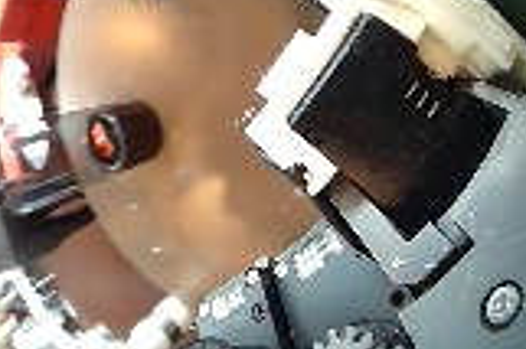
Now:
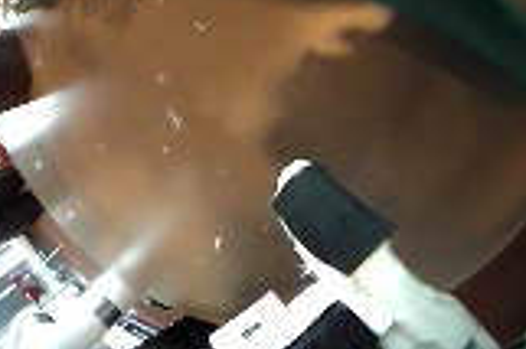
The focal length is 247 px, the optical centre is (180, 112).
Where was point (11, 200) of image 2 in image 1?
[39, 224]
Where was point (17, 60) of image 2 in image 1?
[156, 129]
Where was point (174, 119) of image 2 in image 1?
[298, 192]
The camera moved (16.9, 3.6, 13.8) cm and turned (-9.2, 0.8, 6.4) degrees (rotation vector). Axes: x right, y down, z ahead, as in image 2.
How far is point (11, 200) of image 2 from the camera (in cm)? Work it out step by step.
Match in image 1: (39, 224)
Lens distortion: too large to triangulate
Depth ≈ 110.1 cm
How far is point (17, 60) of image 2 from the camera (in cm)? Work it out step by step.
Match in image 1: (156, 129)
Lens distortion: too large to triangulate
Depth ≈ 28.8 cm
